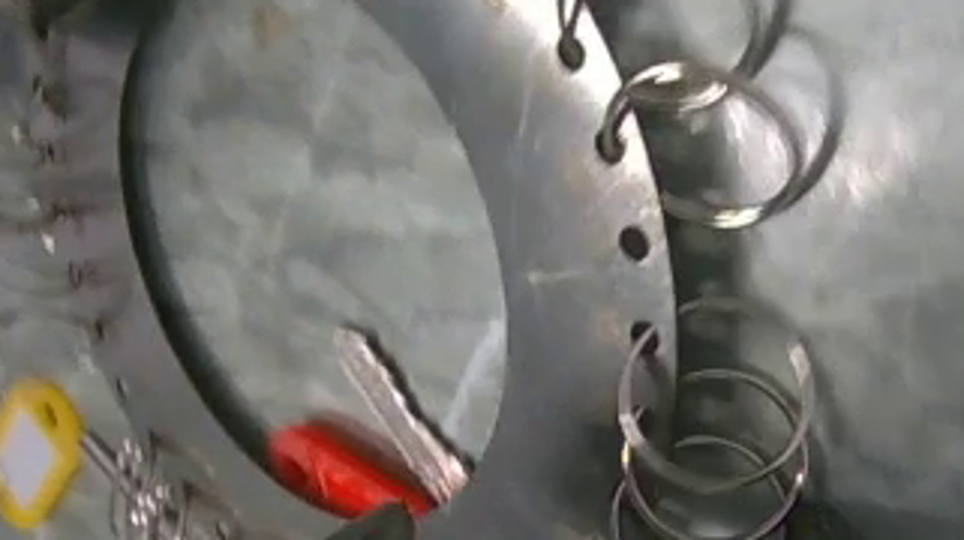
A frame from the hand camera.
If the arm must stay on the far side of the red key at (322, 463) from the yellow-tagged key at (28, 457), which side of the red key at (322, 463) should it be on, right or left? right
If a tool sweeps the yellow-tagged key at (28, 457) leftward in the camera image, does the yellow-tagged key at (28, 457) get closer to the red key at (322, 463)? no
